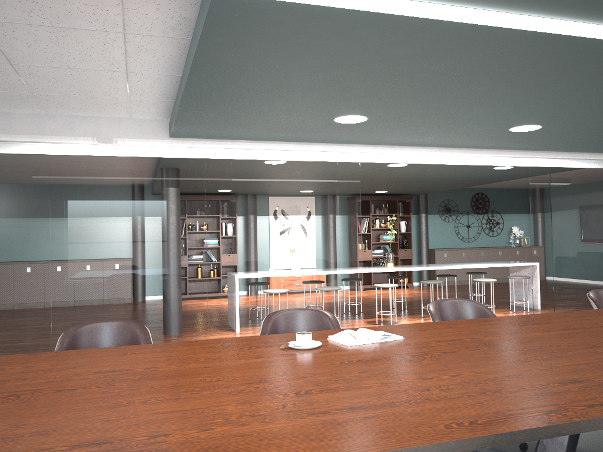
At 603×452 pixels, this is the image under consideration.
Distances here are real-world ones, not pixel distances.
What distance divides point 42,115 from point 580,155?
215 inches

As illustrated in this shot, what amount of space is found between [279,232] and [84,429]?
3.65 metres

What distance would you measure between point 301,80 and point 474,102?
50.4 inches

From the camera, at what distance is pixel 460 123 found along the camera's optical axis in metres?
4.16

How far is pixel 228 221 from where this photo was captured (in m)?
4.73

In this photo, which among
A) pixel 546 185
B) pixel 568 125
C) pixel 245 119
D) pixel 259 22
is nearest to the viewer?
pixel 259 22

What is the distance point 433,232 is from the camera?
12.0 meters

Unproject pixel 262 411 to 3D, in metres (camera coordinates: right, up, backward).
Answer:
(-0.10, -0.48, -1.36)

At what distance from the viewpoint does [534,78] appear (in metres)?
2.97

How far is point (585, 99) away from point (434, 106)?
0.98 metres

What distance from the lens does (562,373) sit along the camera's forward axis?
167cm

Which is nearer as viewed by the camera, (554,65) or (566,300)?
(554,65)

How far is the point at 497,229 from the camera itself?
12.5 m

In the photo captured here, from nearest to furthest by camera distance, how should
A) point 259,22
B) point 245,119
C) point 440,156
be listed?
1. point 259,22
2. point 245,119
3. point 440,156

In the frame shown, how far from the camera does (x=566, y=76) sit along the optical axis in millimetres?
2938

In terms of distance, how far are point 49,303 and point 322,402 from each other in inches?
140

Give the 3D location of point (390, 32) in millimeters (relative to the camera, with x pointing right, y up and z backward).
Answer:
(381, 834, -2246)

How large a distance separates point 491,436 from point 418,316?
6.32 meters

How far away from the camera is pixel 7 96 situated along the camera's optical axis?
369cm

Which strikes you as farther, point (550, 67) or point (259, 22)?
point (550, 67)

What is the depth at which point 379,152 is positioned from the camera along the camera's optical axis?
201 inches

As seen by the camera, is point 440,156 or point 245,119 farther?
point 440,156

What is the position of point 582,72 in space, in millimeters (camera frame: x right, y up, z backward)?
(1547, 846, -2880)
